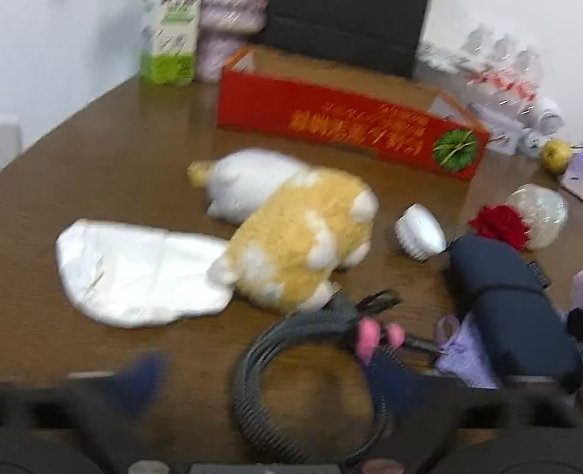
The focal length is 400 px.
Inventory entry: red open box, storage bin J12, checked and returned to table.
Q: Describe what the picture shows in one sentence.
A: A brown table holds an orange and white plush toy beside a paler one, a white cloth-like item, a coiled dark cord, a dark blue case and a red open box, with more items behind them.
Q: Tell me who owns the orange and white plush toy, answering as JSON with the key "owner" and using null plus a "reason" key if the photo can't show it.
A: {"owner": null, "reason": "The photo doesn't show who it belongs to."}
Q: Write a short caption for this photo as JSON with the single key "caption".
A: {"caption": "Plush toys and a coiled dark cord on a cluttered brown table"}
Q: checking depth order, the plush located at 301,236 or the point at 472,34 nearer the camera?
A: The plush located at 301,236.
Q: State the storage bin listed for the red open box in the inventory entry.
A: The red open box is listed under storage bin J12.
